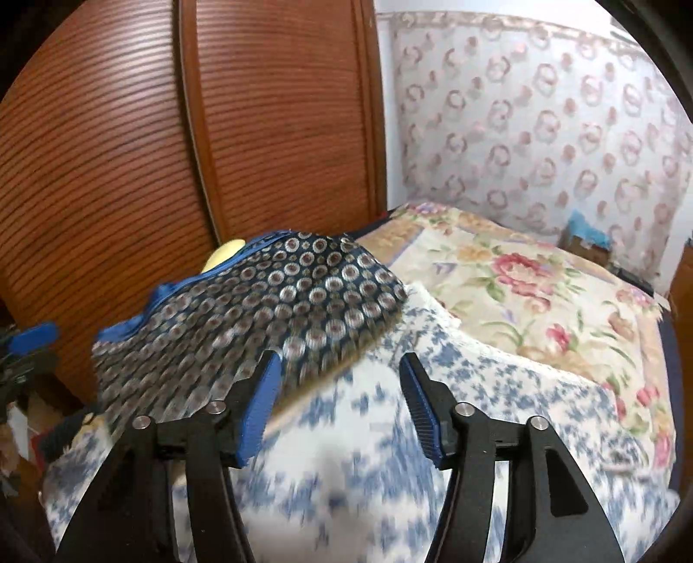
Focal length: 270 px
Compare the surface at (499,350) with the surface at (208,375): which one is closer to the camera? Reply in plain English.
The surface at (208,375), it seems.
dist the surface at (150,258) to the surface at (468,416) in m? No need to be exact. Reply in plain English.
My estimate is 0.74 meters.
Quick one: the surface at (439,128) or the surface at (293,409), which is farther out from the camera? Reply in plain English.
I think the surface at (439,128).
